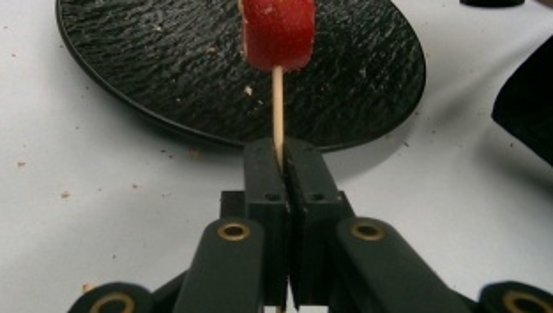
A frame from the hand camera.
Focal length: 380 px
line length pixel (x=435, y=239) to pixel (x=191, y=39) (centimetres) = 15.8
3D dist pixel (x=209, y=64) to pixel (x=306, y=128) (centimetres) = 6.3
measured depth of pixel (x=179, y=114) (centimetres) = 15.7
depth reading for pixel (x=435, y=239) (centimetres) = 18.1
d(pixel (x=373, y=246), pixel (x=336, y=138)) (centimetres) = 10.7
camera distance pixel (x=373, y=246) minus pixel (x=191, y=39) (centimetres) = -13.9
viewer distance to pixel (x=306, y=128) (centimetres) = 17.8
